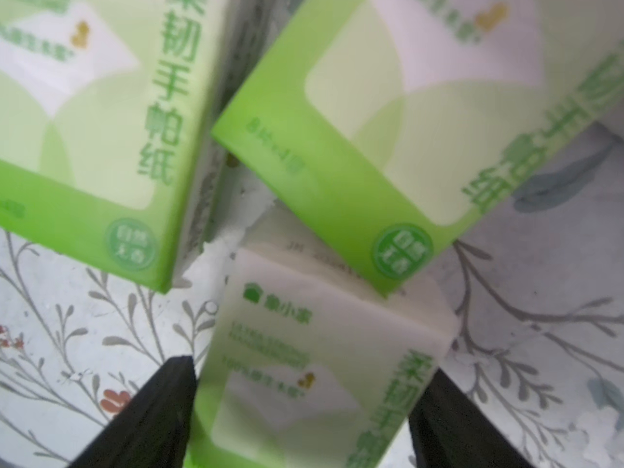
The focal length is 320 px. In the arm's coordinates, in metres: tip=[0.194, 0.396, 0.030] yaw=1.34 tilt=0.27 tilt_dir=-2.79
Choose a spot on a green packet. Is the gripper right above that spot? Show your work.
Green packet: pixel (315, 380)
Where the gripper would land: (300, 378)
Error right in the image: about 0.006 m
Error up in the image: about 0.012 m
Image right, in the arm's axes = (cos(yaw), sin(yaw)) = (cos(1.34), sin(1.34)) = (0.229, 0.973)
Image up, in the arm's axes = (-sin(yaw), cos(yaw)) = (-0.973, 0.229)
Move = error right * image right + error up * image up = 0.006 * (0.229, 0.973) + 0.012 * (-0.973, 0.229) = (-0.010, 0.009) m
New position = tip + move = (0.194, 0.396) + (-0.010, 0.009) = (0.184, 0.405) m
Length of the move = sqrt((-0.010)^2 + 0.009^2) = 0.013 m
Lined up (within 0.02 m)? 0.013 < 0.02, so yes
